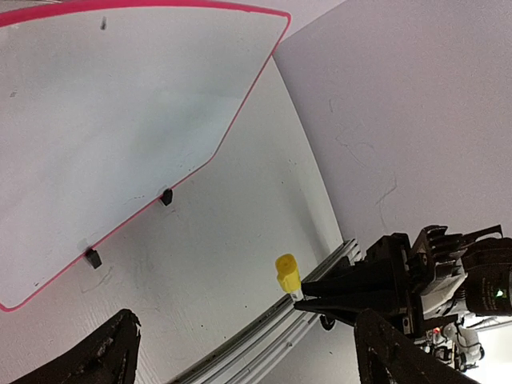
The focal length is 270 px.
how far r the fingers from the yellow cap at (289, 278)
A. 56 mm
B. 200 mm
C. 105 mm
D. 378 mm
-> A
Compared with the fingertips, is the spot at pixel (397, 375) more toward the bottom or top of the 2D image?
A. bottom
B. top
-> A
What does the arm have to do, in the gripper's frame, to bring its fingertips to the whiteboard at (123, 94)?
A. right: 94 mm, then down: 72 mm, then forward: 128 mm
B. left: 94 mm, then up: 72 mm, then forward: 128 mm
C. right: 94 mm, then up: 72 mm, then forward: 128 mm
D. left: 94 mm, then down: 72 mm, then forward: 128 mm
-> B
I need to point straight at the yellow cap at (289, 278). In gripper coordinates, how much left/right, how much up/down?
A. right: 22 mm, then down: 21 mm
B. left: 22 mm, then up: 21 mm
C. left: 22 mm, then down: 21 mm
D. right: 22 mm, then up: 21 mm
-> A
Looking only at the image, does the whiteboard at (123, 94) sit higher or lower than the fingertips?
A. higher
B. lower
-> A
